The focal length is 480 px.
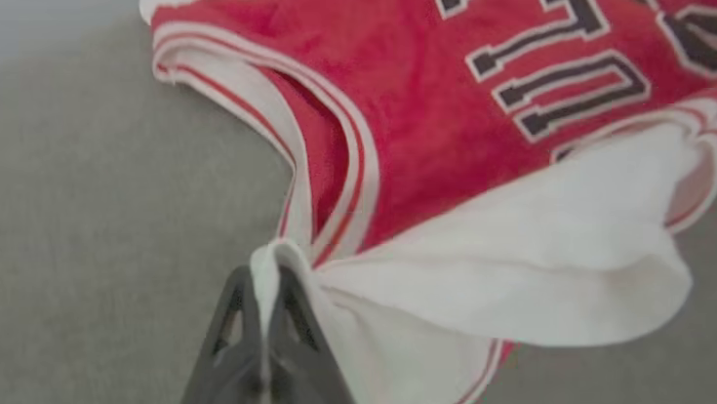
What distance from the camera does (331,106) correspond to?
23.6 cm

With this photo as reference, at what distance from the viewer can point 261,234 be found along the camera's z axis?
0.221 m

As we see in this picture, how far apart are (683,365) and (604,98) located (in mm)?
124

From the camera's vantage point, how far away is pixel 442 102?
24.9 centimetres

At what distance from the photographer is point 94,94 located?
25.2 centimetres

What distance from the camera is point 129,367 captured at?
19.1 centimetres

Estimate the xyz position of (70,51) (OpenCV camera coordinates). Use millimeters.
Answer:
(-175, -93, 267)

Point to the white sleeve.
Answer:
[522,260]

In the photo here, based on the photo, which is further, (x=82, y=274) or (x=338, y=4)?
(x=338, y=4)

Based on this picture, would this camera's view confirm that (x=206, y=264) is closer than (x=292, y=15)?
Yes

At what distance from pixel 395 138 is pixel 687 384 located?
156 mm

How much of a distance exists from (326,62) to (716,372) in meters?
0.219

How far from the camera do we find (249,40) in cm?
25.3

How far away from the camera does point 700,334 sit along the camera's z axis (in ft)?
0.739

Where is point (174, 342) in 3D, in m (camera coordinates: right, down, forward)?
(-0.079, 0.061, 0.197)

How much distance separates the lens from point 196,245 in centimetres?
21.6

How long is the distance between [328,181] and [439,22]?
0.383 ft

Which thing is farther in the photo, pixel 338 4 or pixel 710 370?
pixel 338 4
